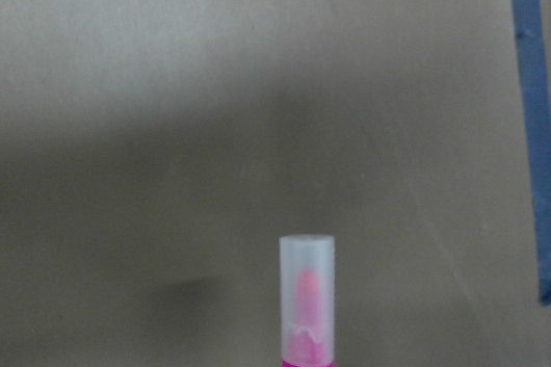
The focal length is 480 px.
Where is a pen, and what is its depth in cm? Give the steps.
Position in the image: (306, 255)
Edges: (282, 364), (332, 364)
Apparent span = 332 - 282 = 50 px
True span ≈ 1.4 cm
Distance = focal length · true span / apparent span = 480 · 1.4 / 50 = 13.4 cm
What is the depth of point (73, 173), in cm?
17.7
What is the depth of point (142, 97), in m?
0.17
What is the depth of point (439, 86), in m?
0.17
